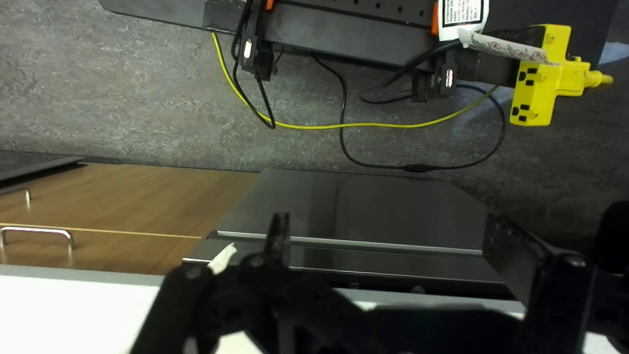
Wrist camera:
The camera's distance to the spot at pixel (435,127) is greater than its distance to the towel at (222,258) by 0.8m.
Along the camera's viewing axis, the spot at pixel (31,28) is 1.2m out.
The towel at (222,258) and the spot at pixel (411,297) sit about 0.2m from each other.
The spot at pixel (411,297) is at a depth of 0.4m.
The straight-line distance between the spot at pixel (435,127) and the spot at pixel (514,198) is 0.4m.
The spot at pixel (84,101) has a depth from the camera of 1.2m.
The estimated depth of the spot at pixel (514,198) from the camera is 1.3m.
